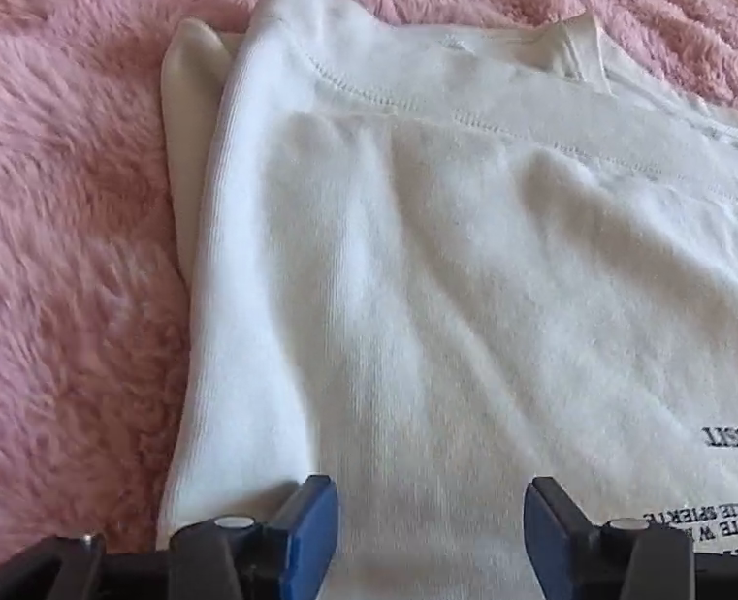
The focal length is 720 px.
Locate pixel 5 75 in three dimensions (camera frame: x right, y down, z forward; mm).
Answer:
(-119, -72, 205)

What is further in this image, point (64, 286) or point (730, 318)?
point (730, 318)

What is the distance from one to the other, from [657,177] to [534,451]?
173mm

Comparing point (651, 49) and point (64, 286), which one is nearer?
point (64, 286)

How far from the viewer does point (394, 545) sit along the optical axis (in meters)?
0.158

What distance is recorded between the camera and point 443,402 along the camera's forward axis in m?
0.187

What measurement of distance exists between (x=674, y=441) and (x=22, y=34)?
0.258 m

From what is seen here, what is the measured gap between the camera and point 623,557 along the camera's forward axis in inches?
3.76

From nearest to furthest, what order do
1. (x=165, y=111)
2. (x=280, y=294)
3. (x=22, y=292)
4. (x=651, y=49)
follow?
(x=22, y=292), (x=280, y=294), (x=165, y=111), (x=651, y=49)

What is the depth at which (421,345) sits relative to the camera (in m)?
0.197

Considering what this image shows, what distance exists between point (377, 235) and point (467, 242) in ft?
0.101

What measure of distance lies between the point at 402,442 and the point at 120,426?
6.8 cm

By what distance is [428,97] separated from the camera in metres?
0.284

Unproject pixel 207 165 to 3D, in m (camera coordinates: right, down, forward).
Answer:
(-0.049, -0.040, 0.211)

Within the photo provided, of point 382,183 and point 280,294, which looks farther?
point 382,183

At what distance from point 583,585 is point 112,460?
0.343ft

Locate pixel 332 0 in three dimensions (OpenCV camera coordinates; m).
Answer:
(-0.017, -0.126, 0.286)

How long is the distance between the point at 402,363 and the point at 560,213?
0.333 feet

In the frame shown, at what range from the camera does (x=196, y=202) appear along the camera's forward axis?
204 millimetres

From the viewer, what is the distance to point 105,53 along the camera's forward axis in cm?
23.5

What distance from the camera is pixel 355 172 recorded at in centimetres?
23.2

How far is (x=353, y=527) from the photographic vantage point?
0.158 meters

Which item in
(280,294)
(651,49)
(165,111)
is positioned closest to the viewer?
(280,294)
